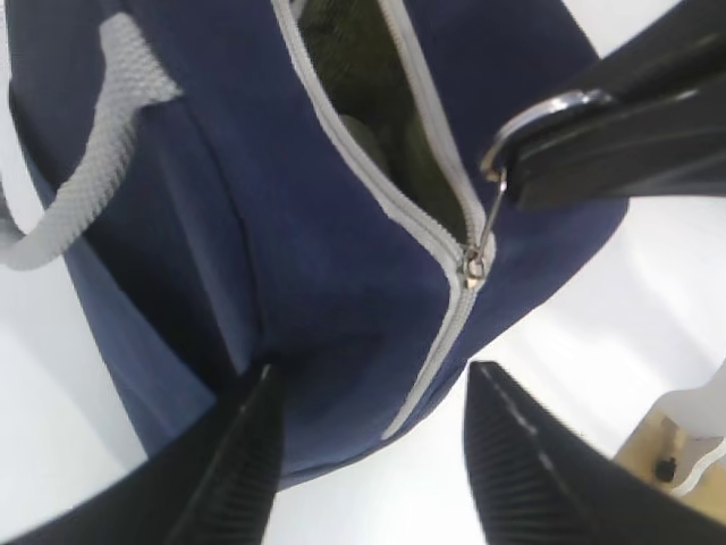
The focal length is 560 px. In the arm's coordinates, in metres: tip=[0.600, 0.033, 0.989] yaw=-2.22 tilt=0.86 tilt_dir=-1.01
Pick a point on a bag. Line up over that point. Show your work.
Bag: at (255, 239)
Spot straight below the gripper: (227, 460)
Error right in the image ≈ -0.030 m (measured parallel to the ground, though from here the point appears right of the landing spot)
Error up in the image ≈ 0.028 m
Image right, in the arm's axes = (cos(yaw), sin(yaw)) = (cos(-2.22), sin(-2.22)) = (-0.605, -0.797)
Image up, in the arm's axes = (-sin(yaw), cos(yaw)) = (0.797, -0.605)
Move = error right × image right + error up × image up = -0.030 × (-0.605, -0.797) + 0.028 × (0.797, -0.605) = (0.040, 0.007) m
Target = tip + move = (0.600, 0.033) + (0.040, 0.007) = (0.640, 0.040) m
Length of the move = √(0.040² + 0.007²) = 0.041 m
Already lined up (within 0.02 m)? 0.041 ≥ 0.02, so no
